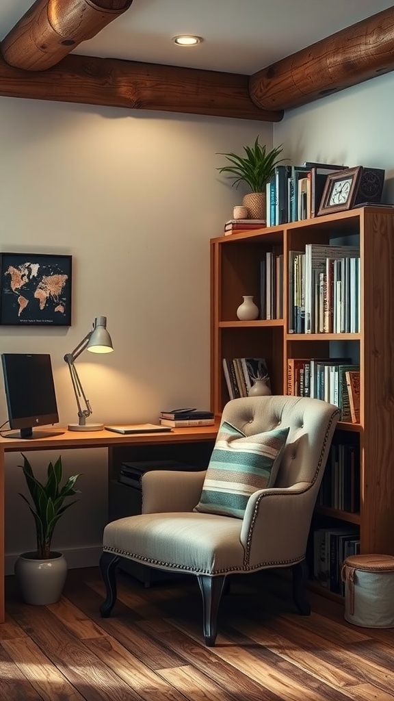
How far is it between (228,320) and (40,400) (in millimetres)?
1227

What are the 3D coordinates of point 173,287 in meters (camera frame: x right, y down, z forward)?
(-0.13, -0.34, 4.69)

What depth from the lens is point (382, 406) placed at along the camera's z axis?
3.70 m

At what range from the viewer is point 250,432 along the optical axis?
3.96m

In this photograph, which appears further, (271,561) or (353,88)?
(353,88)

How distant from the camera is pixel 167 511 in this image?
149 inches

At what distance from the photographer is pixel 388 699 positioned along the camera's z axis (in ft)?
9.09

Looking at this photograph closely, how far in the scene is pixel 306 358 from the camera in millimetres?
4215

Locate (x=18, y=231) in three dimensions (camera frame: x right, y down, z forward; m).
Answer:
(-0.88, -0.59, 4.34)

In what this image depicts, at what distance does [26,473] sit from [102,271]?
3.83 ft

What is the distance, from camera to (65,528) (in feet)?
14.7

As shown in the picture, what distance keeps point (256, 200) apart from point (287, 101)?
53cm

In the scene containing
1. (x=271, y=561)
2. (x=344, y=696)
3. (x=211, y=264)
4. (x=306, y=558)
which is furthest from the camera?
(x=211, y=264)

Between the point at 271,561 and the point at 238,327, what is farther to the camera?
the point at 238,327

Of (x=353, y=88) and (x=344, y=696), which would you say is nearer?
(x=344, y=696)

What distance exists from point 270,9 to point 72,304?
1.71 m

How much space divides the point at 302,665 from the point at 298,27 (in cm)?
270

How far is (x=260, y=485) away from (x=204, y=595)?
540mm

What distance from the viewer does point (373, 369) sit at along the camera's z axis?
12.0 ft

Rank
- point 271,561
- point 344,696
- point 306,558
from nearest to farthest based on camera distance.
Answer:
point 344,696
point 271,561
point 306,558

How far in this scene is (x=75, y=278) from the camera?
4461mm

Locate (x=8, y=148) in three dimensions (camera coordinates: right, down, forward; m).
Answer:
(-0.93, -0.99, 4.31)

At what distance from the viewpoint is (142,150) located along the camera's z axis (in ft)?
15.1
